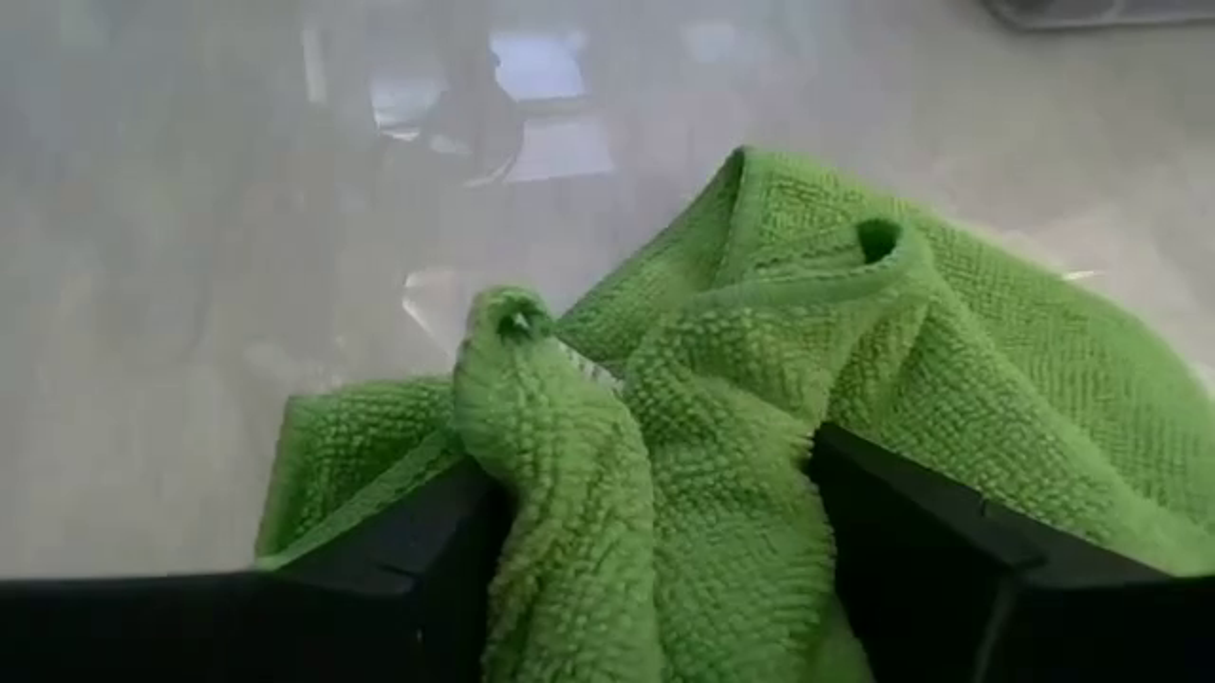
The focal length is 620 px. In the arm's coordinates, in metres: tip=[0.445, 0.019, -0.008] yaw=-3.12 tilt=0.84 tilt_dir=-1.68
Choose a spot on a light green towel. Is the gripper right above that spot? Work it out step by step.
Light green towel: pixel (760, 342)
Where the gripper would land: (671, 448)
Gap right in the image ≈ 0.009 m
Gap up in the image ≈ 0.010 m
Image right, in the arm's axes = (cos(yaw), sin(yaw)) = (cos(-3.12), sin(-3.12)) = (-1.000, -0.022)
Image up, in the arm's axes = (-sin(yaw), cos(yaw)) = (0.022, -1.000)
Move = gap right × image right + gap up × image up = 0.009 × (-1.000, -0.022) + 0.010 × (0.022, -1.000) = (-0.009, -0.010) m
New position = tip + move = (0.445, 0.019) + (-0.009, -0.010) = (0.436, 0.009) m
Distance to move = √((-0.009)² + (-0.010)²) = 0.013 m
Lined up (within 0.02 m)? 0.013 < 0.02, so yes
